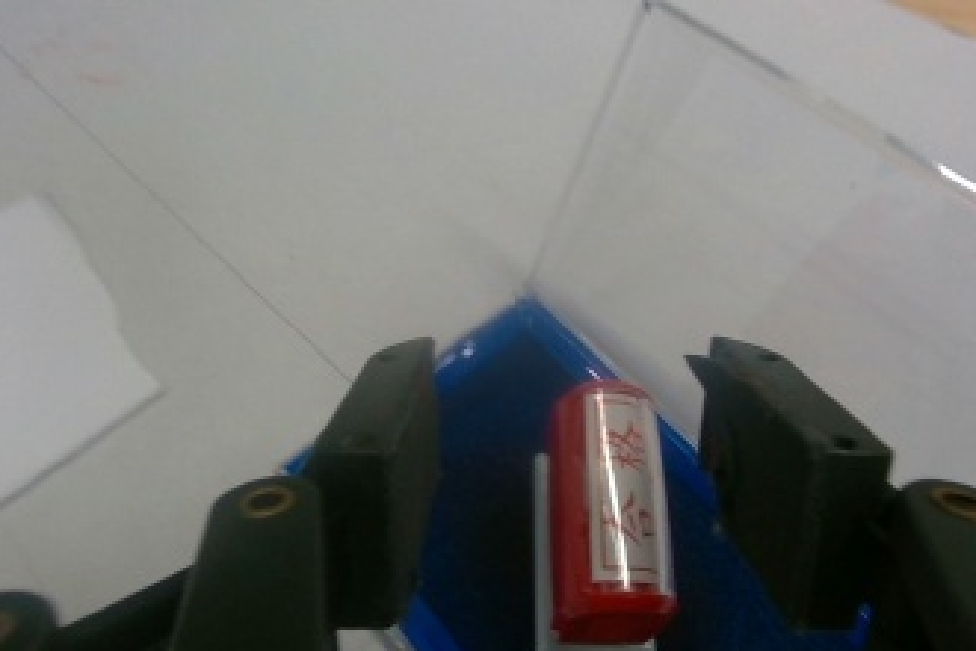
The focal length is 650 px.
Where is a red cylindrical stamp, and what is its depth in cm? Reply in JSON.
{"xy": [607, 495], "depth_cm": 12.2}
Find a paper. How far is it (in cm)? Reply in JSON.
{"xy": [16, 374], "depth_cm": 19.1}
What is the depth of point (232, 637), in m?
0.051
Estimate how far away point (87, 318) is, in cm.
20.2
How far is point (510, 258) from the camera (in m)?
0.217
